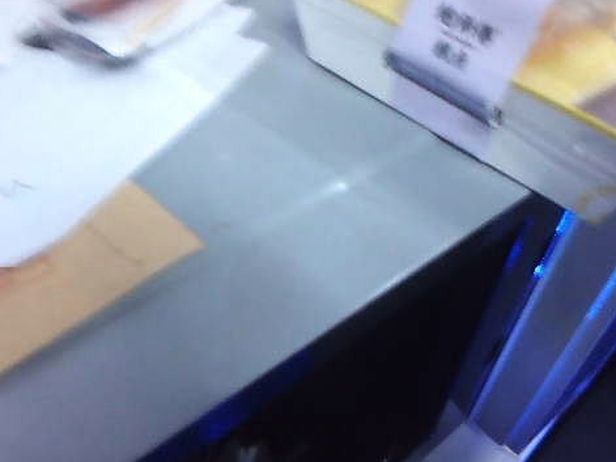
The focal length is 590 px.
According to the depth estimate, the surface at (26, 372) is 13 centimetres from the camera.
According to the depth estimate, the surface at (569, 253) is 27 centimetres from the camera.
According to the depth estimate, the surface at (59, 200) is 17 centimetres from the camera.
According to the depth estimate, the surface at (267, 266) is 16 centimetres from the camera.
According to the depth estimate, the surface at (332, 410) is 36 centimetres from the camera.
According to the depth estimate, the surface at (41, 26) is 22 centimetres from the camera.
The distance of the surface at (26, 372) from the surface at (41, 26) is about 15 centimetres.
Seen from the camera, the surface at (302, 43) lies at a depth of 24 centimetres.
